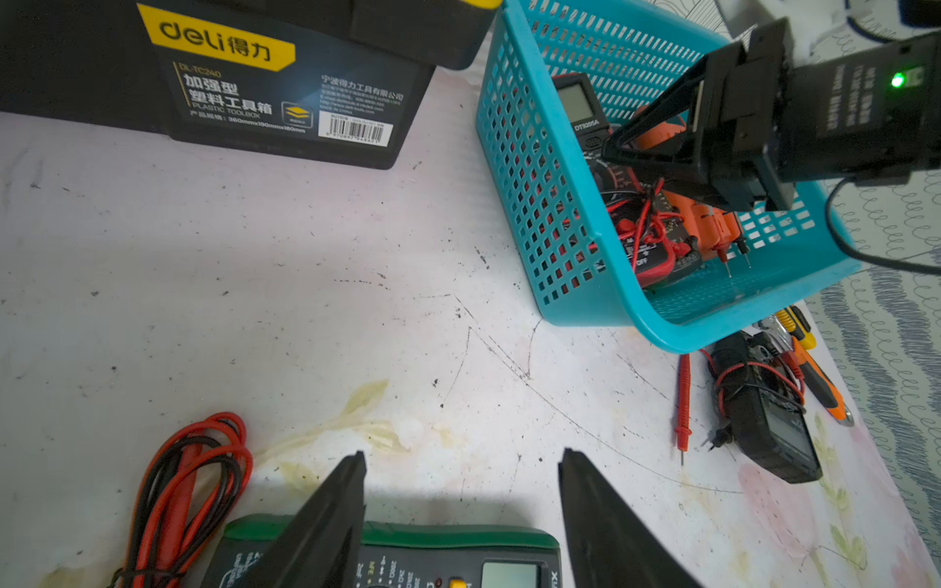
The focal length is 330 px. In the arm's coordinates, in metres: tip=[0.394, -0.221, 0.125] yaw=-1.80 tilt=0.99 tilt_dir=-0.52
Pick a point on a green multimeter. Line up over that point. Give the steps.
Green multimeter: at (408, 552)
Where the gripper would land: (388, 466)
Gap right in the picture ≈ 0.007 m
Gap up in the picture ≈ -0.032 m
Picture right, in the arm's axes = (cos(yaw), sin(yaw)) = (cos(-1.80), sin(-1.80)) = (-0.227, -0.974)
Picture up, in the arm's axes = (-sin(yaw), cos(yaw)) = (0.974, -0.227)
Move = gap right * picture right + gap up * picture up = 0.007 * (-0.227, -0.974) + (-0.032) * (0.974, -0.227) = (-0.033, 0.000) m
New position = tip + move = (0.394, -0.221) + (-0.033, 0.000) = (0.361, -0.221) m
Length of the move = sqrt((-0.033)^2 + 0.000^2) = 0.033 m
Lined up to begin with (within 0.02 m)? 0.033 >= 0.02, so no
